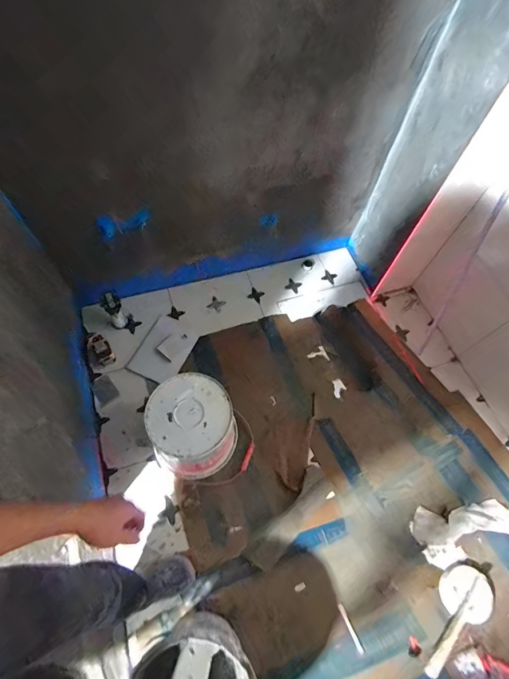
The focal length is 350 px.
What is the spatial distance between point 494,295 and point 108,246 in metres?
1.57

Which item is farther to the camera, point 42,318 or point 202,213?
point 202,213

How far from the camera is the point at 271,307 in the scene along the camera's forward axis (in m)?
1.70

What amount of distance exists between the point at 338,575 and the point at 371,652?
21.4cm

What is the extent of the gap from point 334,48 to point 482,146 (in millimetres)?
623

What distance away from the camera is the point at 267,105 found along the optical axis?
1.09 meters

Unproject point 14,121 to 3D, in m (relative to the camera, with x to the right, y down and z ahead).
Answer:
(-0.470, -0.428, 0.686)

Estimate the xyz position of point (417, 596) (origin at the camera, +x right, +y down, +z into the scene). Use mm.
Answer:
(551, 870, 1184)

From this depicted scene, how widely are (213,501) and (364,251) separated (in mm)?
1378

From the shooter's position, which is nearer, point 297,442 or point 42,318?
point 42,318

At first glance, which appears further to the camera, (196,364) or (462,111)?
(196,364)

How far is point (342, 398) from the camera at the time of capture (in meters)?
1.55

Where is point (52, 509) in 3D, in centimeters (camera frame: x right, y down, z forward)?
(-28.4, 23.8, 49.2)

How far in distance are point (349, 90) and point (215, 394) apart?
1.08m

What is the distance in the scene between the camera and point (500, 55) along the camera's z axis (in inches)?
36.29

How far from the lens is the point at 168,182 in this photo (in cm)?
125.0

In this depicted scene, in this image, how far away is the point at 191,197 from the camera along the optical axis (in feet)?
4.40

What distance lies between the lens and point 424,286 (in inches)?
63.98

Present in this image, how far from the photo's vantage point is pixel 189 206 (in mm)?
1374

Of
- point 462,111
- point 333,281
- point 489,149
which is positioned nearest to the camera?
point 462,111

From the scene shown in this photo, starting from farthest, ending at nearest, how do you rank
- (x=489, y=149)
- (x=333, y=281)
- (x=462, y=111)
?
(x=333, y=281) > (x=489, y=149) > (x=462, y=111)

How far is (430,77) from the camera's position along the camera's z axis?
44.12 inches

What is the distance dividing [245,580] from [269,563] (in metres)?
0.10
